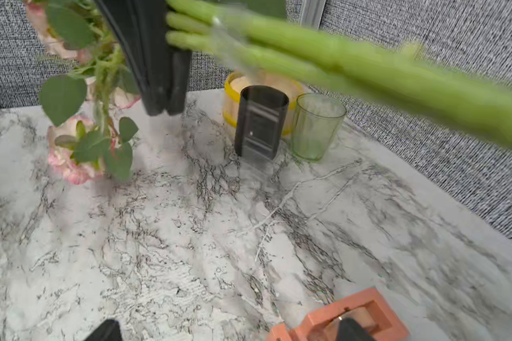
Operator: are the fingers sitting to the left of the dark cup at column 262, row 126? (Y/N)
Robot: Y
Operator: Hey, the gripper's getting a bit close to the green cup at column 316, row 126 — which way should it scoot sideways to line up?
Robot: Right
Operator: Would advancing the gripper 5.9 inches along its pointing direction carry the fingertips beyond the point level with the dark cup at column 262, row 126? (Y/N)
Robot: N
